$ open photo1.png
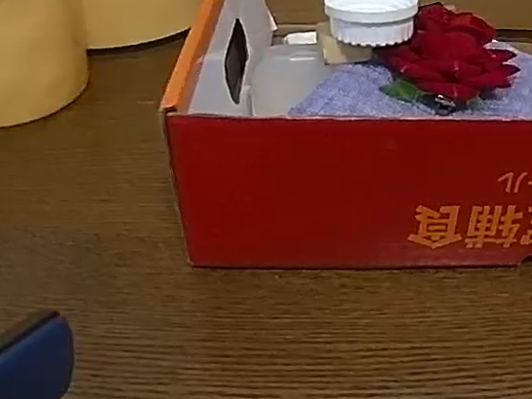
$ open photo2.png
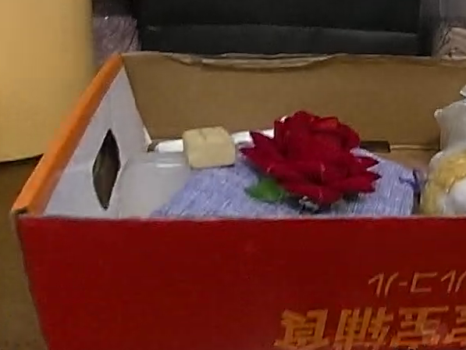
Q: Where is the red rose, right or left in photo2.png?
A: right
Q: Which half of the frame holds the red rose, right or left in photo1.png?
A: right
